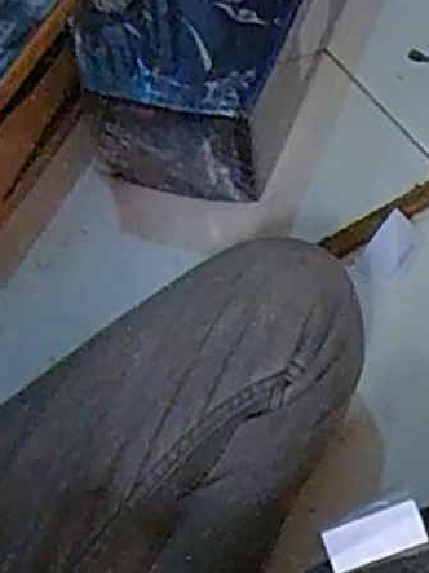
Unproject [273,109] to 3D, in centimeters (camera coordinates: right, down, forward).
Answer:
(5.0, -14.5, 73.6)

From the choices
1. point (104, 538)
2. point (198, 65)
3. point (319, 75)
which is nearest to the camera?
point (104, 538)

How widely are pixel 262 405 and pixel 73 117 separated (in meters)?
0.29

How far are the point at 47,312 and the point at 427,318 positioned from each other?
0.30 metres

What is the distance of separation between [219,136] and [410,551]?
0.37 m

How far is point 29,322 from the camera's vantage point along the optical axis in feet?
2.26

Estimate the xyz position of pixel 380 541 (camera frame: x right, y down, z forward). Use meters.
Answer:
(0.075, 0.115, 0.383)

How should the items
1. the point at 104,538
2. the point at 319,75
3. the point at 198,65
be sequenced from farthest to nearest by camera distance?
the point at 319,75 > the point at 198,65 > the point at 104,538

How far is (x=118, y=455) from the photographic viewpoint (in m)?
0.50

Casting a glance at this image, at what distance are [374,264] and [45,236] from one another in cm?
26.0

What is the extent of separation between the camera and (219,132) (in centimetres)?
65.4

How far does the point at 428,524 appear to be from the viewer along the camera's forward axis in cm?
38.6

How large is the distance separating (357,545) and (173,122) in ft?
1.24

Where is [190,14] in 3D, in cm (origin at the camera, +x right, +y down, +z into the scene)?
(-1.6, -20.4, 68.7)

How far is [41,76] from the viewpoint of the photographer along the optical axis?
686 millimetres

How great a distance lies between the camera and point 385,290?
693 millimetres

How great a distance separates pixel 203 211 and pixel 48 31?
176 mm

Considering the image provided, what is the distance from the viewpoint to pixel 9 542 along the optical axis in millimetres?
482

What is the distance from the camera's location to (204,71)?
0.66 m

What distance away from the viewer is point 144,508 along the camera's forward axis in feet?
1.63

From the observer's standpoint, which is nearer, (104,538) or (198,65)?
(104,538)

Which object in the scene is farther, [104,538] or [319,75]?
[319,75]
